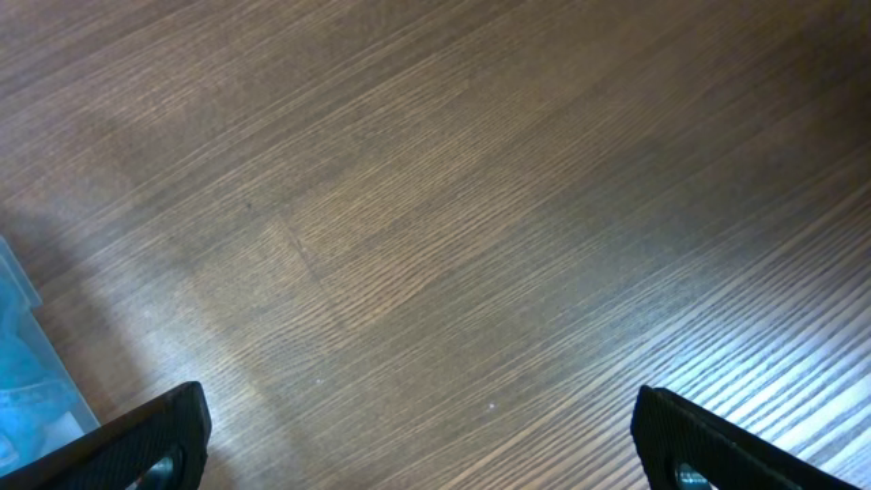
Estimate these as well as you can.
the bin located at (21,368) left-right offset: 25.1 centimetres left.
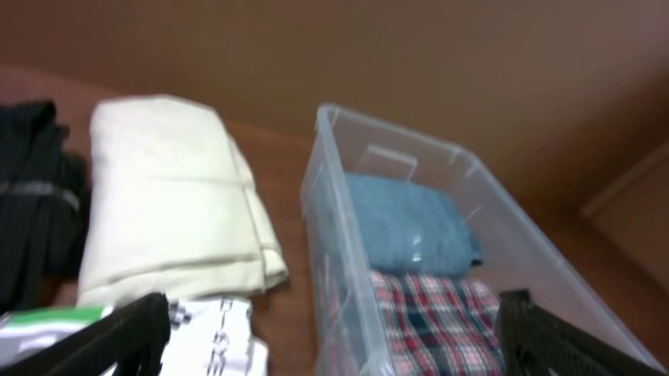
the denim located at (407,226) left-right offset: 9.2 centimetres right.
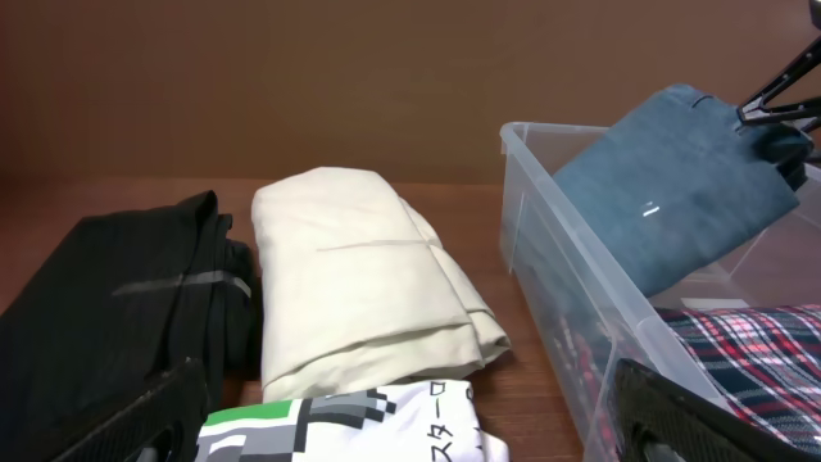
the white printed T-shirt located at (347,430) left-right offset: 3.5 centimetres left.
